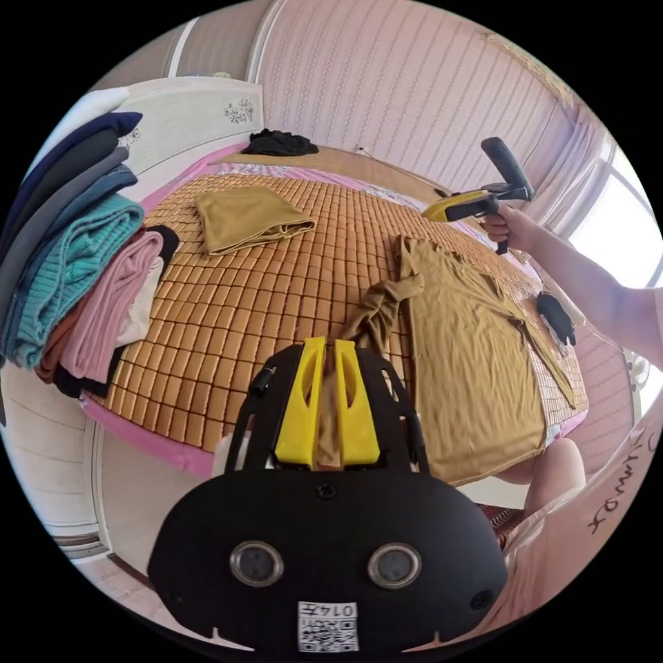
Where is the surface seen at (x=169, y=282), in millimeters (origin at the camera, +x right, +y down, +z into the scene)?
(-309, -101, 276)

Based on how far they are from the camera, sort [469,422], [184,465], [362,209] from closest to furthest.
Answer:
1. [184,465]
2. [469,422]
3. [362,209]

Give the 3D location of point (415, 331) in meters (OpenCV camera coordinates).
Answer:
(0.143, -0.010, 0.328)

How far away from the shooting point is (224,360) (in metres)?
0.238

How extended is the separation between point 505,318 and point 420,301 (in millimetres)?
344

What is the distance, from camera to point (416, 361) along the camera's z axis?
11.68 inches

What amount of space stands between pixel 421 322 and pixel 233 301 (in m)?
0.333

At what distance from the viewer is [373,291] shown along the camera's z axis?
345mm

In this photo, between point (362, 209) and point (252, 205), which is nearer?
point (252, 205)

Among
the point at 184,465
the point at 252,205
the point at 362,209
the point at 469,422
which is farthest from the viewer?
the point at 362,209

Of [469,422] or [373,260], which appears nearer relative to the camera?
[469,422]

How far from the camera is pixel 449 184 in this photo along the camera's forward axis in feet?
4.240

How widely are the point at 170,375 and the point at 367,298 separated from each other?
0.334 metres

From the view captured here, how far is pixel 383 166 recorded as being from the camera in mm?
1072

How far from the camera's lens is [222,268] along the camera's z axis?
31.2cm

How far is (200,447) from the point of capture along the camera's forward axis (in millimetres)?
182

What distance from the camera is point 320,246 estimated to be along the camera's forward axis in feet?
1.300

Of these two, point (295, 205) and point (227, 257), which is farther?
point (295, 205)

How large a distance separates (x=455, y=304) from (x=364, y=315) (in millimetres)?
265

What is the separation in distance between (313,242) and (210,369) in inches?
12.92

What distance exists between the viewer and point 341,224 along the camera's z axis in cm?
46.1

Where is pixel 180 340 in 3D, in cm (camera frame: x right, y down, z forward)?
(-23.1, 0.4, 23.7)

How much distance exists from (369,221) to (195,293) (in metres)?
0.489
